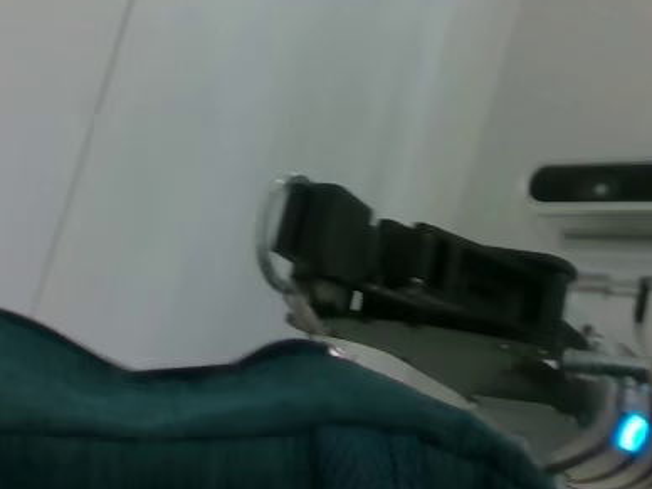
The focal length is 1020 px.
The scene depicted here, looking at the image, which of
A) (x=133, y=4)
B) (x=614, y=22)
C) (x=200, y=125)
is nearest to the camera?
(x=133, y=4)

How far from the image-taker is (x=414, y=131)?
1.170m

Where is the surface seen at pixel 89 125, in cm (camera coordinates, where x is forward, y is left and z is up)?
(61.5, 14.3, 7.2)

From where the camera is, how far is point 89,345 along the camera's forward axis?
0.692 meters

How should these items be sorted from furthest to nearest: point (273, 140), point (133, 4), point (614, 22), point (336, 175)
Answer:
point (614, 22) > point (336, 175) > point (273, 140) > point (133, 4)

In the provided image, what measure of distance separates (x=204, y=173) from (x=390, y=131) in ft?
1.252

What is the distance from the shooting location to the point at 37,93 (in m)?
0.562

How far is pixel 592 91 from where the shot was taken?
141.9 cm

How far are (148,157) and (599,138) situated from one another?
35.22 inches

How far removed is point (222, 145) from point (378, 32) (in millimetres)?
283

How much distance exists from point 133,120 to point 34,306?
133 millimetres

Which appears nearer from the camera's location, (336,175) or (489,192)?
(336,175)

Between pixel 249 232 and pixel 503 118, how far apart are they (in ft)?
2.232

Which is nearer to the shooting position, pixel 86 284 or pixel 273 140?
pixel 86 284

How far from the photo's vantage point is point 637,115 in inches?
55.52

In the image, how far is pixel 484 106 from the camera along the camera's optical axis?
1.416m

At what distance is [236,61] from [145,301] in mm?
189

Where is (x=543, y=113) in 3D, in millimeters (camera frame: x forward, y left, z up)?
(1434, -304, 184)

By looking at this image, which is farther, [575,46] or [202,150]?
[575,46]

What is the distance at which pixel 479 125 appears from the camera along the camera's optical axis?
142.0 centimetres

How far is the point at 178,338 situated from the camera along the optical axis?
0.807 meters

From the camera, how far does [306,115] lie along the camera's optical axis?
35.26 inches

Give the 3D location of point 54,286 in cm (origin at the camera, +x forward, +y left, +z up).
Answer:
(63.4, 16.8, -2.6)
